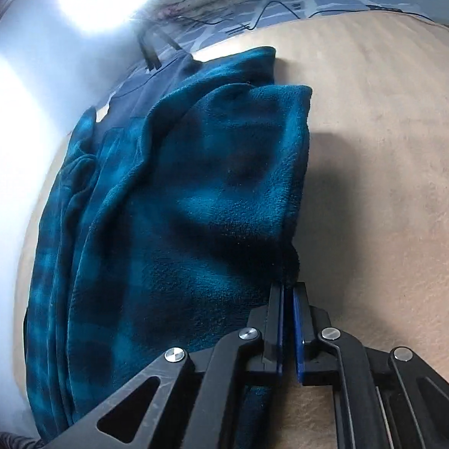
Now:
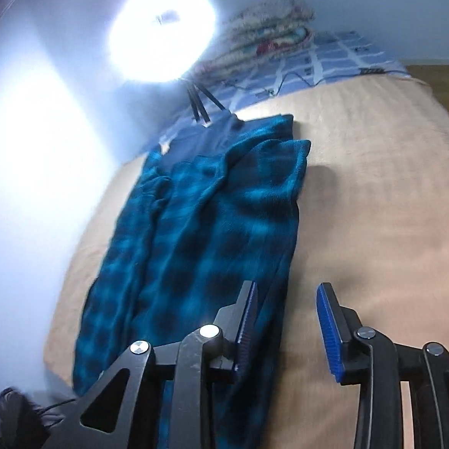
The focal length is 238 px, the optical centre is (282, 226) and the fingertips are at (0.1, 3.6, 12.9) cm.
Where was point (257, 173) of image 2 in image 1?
[203, 151]
